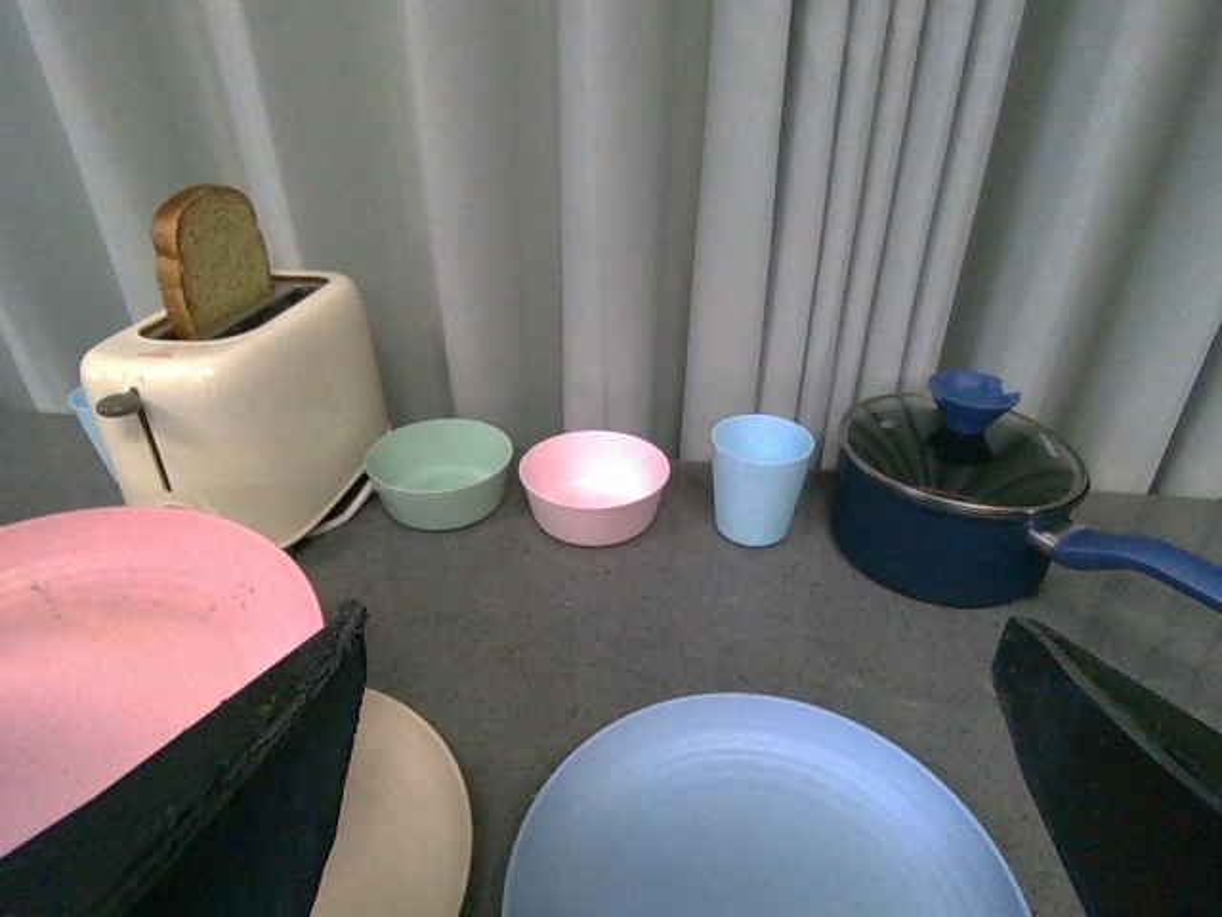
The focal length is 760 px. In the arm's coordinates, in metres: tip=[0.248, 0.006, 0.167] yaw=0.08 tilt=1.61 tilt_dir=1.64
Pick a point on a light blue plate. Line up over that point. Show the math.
Light blue plate: pixel (711, 803)
Going straight down, the gripper lands: below the picture
Gap right in the picture: about 0.037 m
Gap up in the picture: about 0.184 m
Picture right, in the arm's axes = (cos(yaw), sin(yaw)) = (cos(0.08), sin(0.08)) = (0.997, 0.080)
Picture up, in the arm's axes = (-sin(yaw), cos(yaw)) = (-0.080, 0.997)
Move = gap right * picture right + gap up * picture up = 0.037 * (0.997, 0.080) + 0.184 * (-0.080, 0.997) = (0.022, 0.186) m
New position = tip + move = (0.248, 0.006) + (0.022, 0.186) = (0.270, 0.192) m
Length of the move = sqrt(0.022^2 + 0.186^2) = 0.187 m
Already lined up (within 0.02 m)? 0.187 >= 0.02, so no
